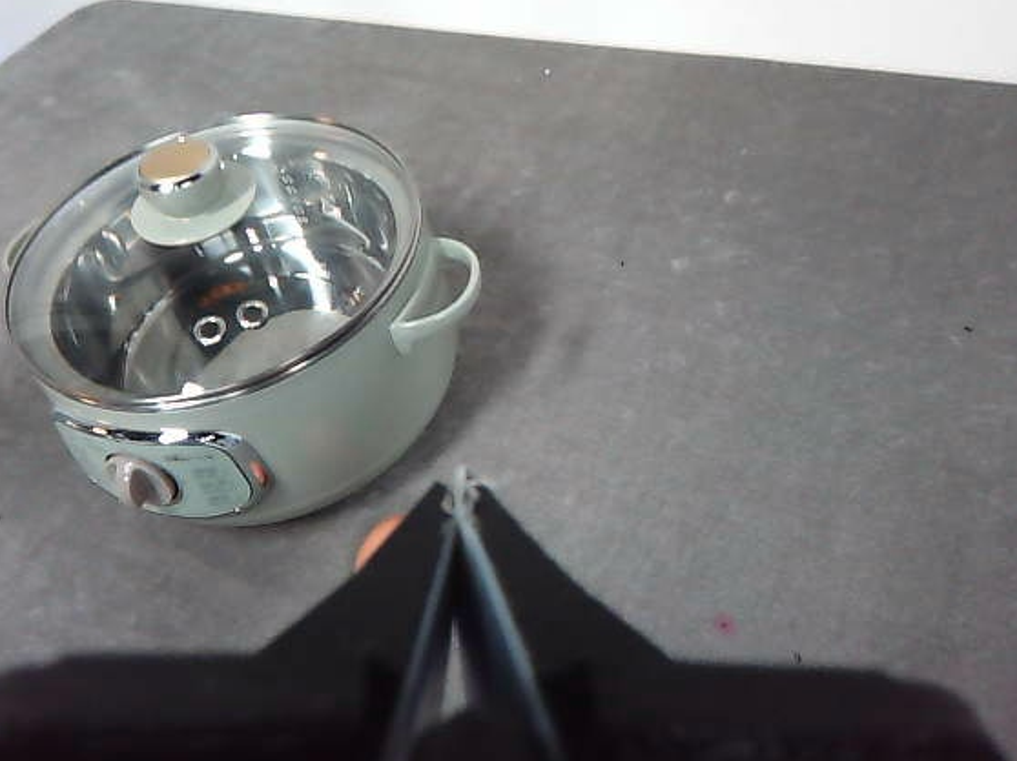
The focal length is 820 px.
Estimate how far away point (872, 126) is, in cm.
65.2
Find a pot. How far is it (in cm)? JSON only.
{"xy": [236, 312], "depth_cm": 55.1}
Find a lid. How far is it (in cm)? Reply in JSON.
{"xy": [226, 252], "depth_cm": 52.9}
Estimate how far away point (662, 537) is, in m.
0.456
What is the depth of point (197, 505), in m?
0.440
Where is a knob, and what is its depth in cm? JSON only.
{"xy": [143, 485], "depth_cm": 42.3}
